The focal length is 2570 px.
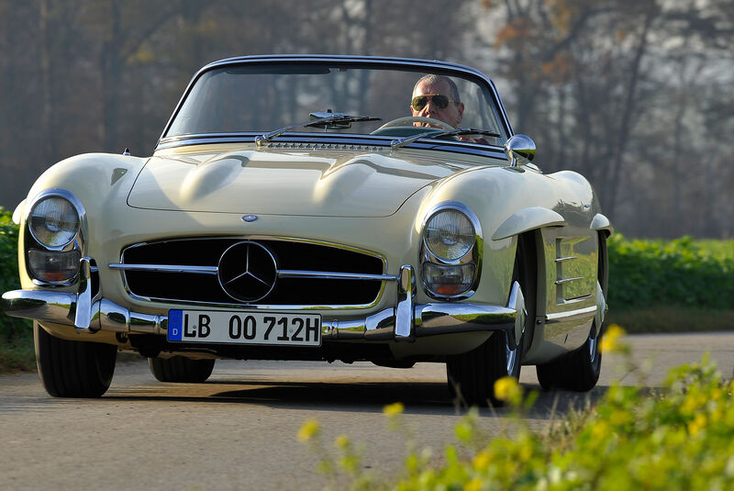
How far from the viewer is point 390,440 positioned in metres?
9.11

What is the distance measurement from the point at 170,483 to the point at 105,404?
12.3 feet

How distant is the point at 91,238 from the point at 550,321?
7.78ft

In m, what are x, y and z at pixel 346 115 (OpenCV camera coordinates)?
(-0.11, -0.70, 13.80)

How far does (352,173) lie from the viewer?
1129 cm

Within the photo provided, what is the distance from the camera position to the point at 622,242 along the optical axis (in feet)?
141

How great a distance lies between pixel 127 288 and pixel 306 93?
479cm

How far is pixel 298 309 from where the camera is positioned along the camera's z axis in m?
10.5

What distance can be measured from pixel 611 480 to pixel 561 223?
7722mm

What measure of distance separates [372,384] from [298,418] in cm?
415

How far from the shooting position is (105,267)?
35.6 ft

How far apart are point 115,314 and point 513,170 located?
7.84 ft

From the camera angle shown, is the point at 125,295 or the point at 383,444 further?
the point at 125,295

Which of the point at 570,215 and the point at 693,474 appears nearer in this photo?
the point at 693,474

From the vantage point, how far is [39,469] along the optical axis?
791 centimetres

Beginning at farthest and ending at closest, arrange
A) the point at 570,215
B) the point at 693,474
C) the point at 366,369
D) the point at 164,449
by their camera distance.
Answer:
1. the point at 366,369
2. the point at 570,215
3. the point at 164,449
4. the point at 693,474

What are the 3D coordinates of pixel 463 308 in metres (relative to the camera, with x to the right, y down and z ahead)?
(0.39, 0.26, 10.38)

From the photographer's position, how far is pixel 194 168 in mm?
11664

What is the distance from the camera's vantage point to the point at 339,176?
36.7 feet

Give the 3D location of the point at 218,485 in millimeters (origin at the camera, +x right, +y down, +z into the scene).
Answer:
(-426, 689, 7402)

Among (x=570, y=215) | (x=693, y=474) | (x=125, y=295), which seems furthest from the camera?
(x=570, y=215)

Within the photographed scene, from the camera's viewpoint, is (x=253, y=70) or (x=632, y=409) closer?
(x=632, y=409)

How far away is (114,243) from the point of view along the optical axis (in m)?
10.8
